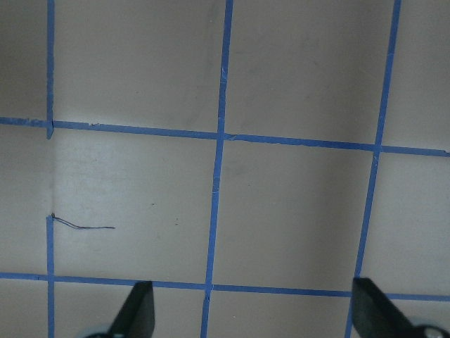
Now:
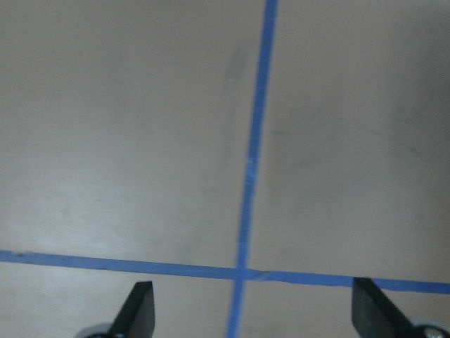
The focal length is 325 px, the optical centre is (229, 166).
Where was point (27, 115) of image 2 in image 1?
[96, 43]
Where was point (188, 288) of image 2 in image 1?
[190, 144]
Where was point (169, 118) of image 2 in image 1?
[177, 44]
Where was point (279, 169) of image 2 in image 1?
[240, 74]
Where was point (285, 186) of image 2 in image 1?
[243, 84]
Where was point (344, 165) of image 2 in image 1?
[276, 71]
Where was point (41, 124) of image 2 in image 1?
[104, 48]
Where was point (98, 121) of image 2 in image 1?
[137, 46]
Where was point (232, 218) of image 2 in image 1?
[214, 103]
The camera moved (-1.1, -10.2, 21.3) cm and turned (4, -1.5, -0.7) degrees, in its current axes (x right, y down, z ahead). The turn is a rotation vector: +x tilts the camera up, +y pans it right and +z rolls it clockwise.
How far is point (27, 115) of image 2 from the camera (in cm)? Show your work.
In image 1: (96, 43)
Lens distortion: small
Corrected for the turn = (96, 43) rotated by (-4, 1.5, 0.7) degrees = (110, 68)
Shift in x = 110 - 27 = 83 px
Pixels from centre = 110 - 229 = -119 px
Depth = (focal length * move right - pixels from centre * move ahead) / shift = (325 * (-1.1) - (-119) * 21.3) / 83 = (-357.5 - (-2534.7)) / 83 = 2177.2 / 83 = 26.2 cm
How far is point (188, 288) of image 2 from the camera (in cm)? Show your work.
In image 1: (190, 144)
Lens distortion: small
Corrected for the turn = (190, 144) rotated by (-4, 1.5, 0.7) degrees = (199, 166)
Shift in y = 166 - 288 = -122 px
Pixels from centre = 166 - 166 = 0 px
Depth = (focal length * move down - pixels from centre * move ahead) / shift = (325 * (-10.2) - 0 * 21.3) / (-122) = (-3315 - 0) / (-122) = -3315 / (-122) = 27.2 cm
